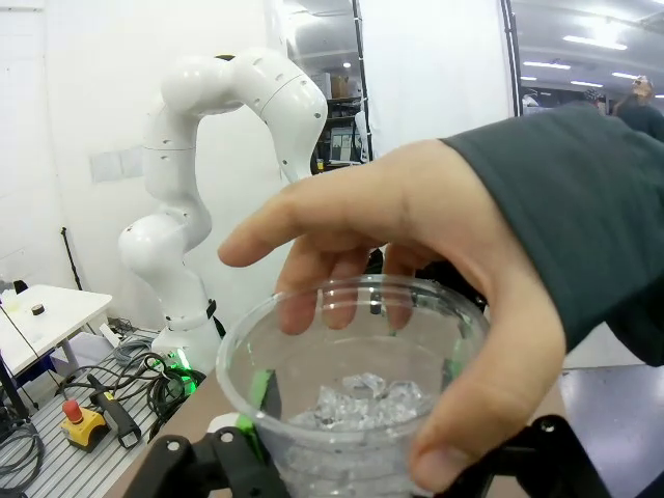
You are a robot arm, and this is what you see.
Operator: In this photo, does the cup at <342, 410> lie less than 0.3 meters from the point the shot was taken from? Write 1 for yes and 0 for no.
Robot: 1
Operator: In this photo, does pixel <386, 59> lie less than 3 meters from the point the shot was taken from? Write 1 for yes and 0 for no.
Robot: 1
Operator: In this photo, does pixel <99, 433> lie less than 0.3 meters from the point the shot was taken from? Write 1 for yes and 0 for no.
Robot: 0
